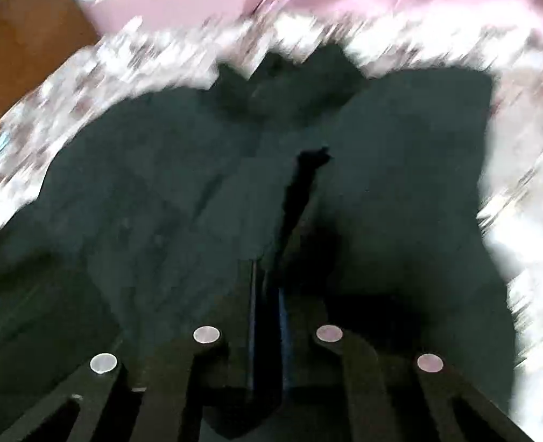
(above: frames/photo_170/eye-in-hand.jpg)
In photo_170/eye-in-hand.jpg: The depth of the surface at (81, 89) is 0.97 m.
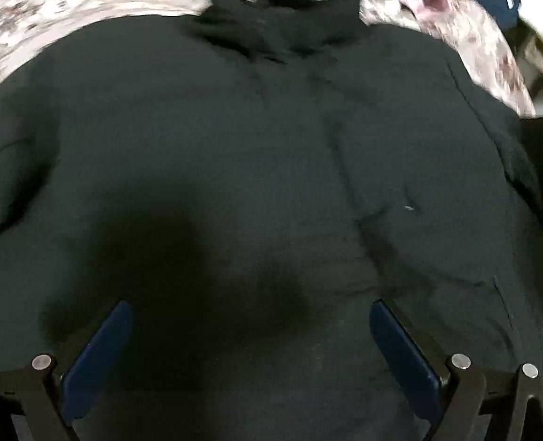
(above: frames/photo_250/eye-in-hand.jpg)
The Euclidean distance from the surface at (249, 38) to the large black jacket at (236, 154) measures 0.18 m.
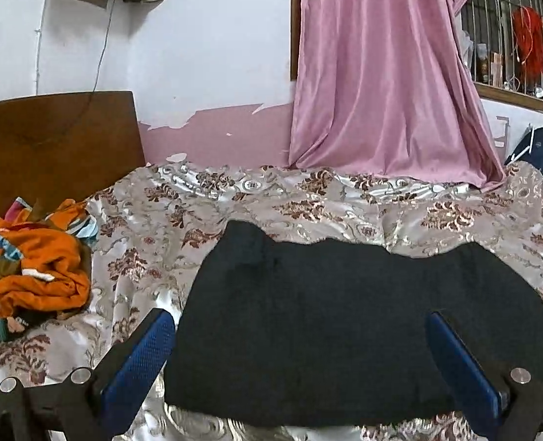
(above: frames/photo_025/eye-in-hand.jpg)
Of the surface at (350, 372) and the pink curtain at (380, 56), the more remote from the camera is the pink curtain at (380, 56).
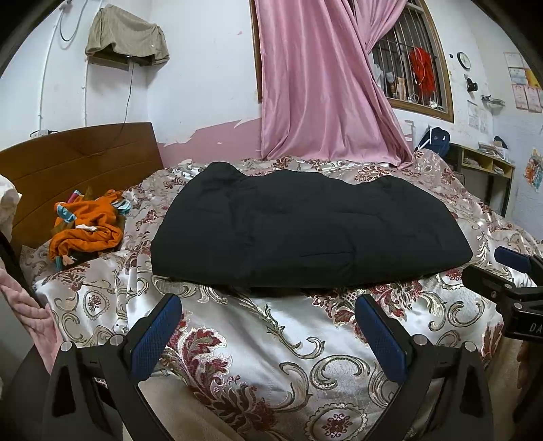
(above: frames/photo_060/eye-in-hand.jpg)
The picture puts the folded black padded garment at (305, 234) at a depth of 0.30 m.
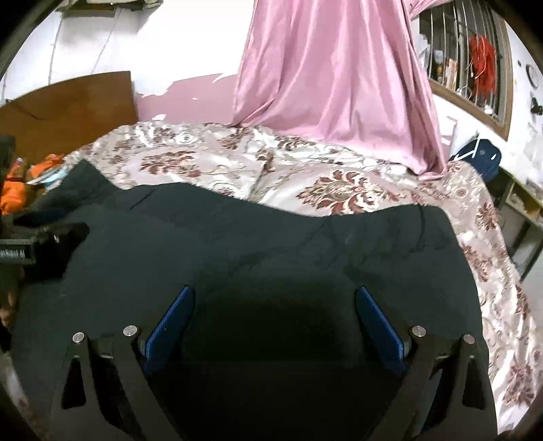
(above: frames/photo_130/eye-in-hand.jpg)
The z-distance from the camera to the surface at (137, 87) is 1.03 m.
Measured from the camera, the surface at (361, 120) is 0.84 m away.
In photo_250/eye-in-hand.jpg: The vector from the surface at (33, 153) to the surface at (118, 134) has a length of 0.07 m.
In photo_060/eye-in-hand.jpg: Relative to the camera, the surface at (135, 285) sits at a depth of 0.28 m.
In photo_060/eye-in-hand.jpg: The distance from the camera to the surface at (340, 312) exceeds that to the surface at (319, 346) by 0.03 m.
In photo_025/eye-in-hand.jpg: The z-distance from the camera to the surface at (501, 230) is 0.63 m.
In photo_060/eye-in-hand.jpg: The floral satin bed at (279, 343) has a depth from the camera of 0.22 m.
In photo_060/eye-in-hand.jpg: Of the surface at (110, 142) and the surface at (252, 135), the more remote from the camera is the surface at (252, 135).
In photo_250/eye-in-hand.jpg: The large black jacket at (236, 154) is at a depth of 0.22 m.
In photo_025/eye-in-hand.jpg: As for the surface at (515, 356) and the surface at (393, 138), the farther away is the surface at (393, 138).
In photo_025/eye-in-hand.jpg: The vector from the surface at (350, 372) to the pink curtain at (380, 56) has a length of 1.42 m.
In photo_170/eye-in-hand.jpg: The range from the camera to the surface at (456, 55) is 0.58 m.
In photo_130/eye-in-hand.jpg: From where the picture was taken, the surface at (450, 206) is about 0.59 m away.
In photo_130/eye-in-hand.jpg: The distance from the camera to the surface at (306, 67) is 0.76 m.
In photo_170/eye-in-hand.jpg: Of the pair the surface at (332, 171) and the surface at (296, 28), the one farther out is the surface at (296, 28).
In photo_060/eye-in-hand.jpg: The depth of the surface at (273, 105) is 1.20 m.
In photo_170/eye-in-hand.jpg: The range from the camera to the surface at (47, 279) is 0.28 m.
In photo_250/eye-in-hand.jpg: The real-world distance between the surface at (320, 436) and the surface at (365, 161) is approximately 0.23 m.
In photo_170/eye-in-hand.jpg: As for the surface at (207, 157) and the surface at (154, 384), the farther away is the surface at (207, 157).
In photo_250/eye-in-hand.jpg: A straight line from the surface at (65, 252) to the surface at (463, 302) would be 0.27 m long.
